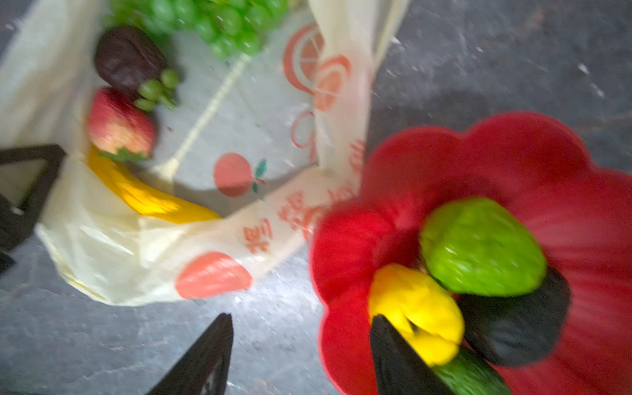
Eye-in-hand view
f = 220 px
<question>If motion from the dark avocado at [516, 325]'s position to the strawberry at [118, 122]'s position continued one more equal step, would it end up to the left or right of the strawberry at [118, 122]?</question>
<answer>Left.</answer>
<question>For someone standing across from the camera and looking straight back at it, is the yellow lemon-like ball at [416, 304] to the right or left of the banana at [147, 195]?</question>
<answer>Left.</answer>
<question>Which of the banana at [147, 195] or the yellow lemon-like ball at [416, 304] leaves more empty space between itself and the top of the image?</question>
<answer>The yellow lemon-like ball.</answer>
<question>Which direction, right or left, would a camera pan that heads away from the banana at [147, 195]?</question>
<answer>Right.</answer>
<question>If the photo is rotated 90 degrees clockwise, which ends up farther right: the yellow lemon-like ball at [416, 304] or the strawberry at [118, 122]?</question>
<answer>The strawberry.</answer>
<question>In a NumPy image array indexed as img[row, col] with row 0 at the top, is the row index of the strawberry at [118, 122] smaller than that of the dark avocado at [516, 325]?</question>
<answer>Yes.</answer>
